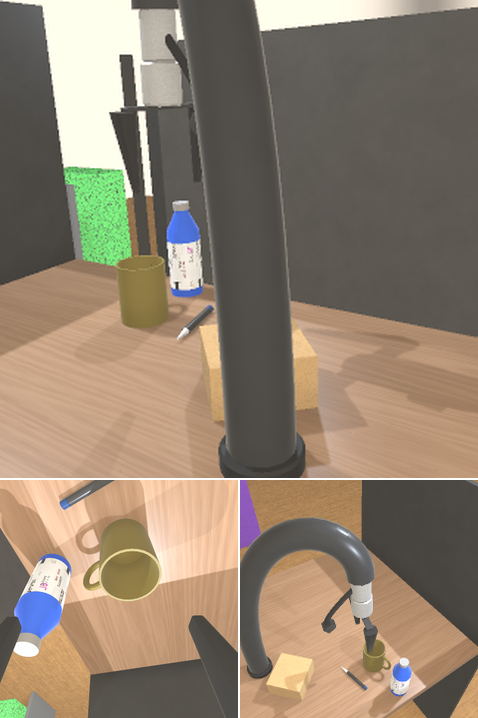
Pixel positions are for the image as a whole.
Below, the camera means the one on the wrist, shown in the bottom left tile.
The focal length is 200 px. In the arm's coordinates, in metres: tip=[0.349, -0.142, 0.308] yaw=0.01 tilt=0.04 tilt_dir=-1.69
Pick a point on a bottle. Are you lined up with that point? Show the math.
Bottle: pixel (41, 603)
Going straight down, the gripper lands at: (105, 509)
Error right in the picture: about -0.081 m
Error up in the picture: about -0.076 m
Picture right, in the arm's axes = (cos(yaw), sin(yaw)) = (cos(0.01), sin(0.01)) = (1.000, 0.010)
Picture up, in the arm's axes = (-sin(yaw), cos(yaw)) = (-0.010, 1.000)
Move = error right * picture right + error up * picture up = -0.081 * (1.000, 0.010) + (-0.076) * (-0.010, 1.000) = (-0.080, -0.077) m
Goal = tip + move = (0.349, -0.142) + (-0.080, -0.077) = (0.269, -0.219) m
Length of the move = sqrt((-0.080)^2 + (-0.077)^2) = 0.111 m
Lined up (within 0.02 m)? 0.111 >= 0.02, so no
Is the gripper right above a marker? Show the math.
Marker: pixel (83, 493)
Going straight down, the gripper lands at: (105, 509)
Error right in the picture: about -0.030 m
Error up in the picture: about 0.025 m
Picture right, in the arm's axes = (cos(yaw), sin(yaw)) = (cos(0.01), sin(0.01)) = (1.000, 0.010)
Picture up, in the arm's axes = (-sin(yaw), cos(yaw)) = (-0.010, 1.000)
Move = error right * picture right + error up * picture up = -0.030 * (1.000, 0.010) + 0.025 * (-0.010, 1.000) = (-0.030, 0.025) m
Goal = tip + move = (0.349, -0.142) + (-0.030, 0.025) = (0.319, -0.117) m
Length of the move = sqrt((-0.030)^2 + 0.025^2) = 0.039 m
Lined up (within 0.02 m)? 0.039 >= 0.02, so no
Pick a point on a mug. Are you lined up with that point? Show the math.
Mug: pixel (127, 566)
Going straight down, the gripper lands at: (105, 509)
Error right in the picture: about 0.039 m
Error up in the picture: about -0.090 m
Picture right, in the arm's axes = (cos(yaw), sin(yaw)) = (cos(0.01), sin(0.01)) = (1.000, 0.010)
Picture up, in the arm's axes = (-sin(yaw), cos(yaw)) = (-0.010, 1.000)
Move = error right * picture right + error up * picture up = 0.039 * (1.000, 0.010) + (-0.090) * (-0.010, 1.000) = (0.040, -0.090) m
Goal = tip + move = (0.349, -0.142) + (0.040, -0.090) = (0.389, -0.232) m
Length of the move = sqrt(0.040^2 + (-0.090)^2) = 0.098 m
Lined up (within 0.02 m)? 0.098 >= 0.02, so no
